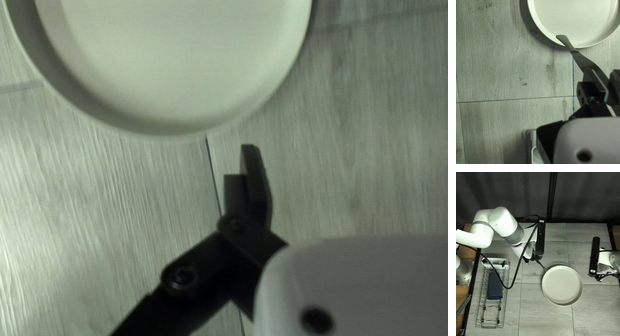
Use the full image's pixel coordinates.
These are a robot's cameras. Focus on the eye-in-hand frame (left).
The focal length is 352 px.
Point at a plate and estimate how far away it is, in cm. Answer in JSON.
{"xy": [168, 55], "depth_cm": 31.9}
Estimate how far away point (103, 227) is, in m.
0.34
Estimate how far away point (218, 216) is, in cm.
35.6
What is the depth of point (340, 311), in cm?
6.9
